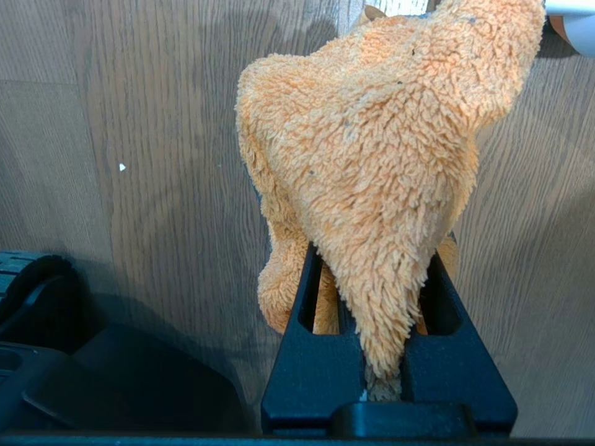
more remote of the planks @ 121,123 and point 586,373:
point 586,373
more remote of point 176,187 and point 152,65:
point 176,187
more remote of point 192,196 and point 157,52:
point 192,196
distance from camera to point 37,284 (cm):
43.5
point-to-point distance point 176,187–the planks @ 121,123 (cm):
7.9
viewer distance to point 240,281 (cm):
47.8
